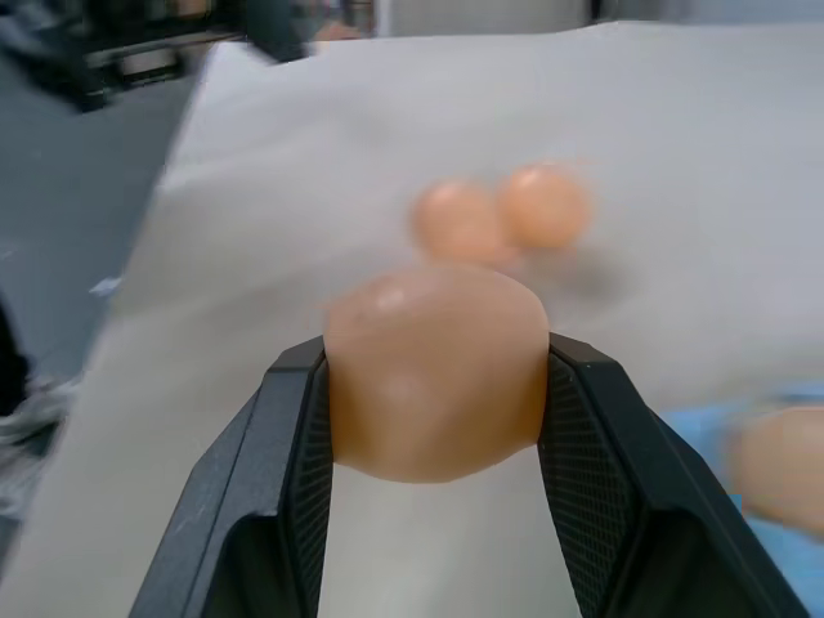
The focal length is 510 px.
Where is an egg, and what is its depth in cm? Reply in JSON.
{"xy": [439, 348], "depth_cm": 8.2}
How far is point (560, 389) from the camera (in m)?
0.078
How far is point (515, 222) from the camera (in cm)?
25.0
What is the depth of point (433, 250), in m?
0.241
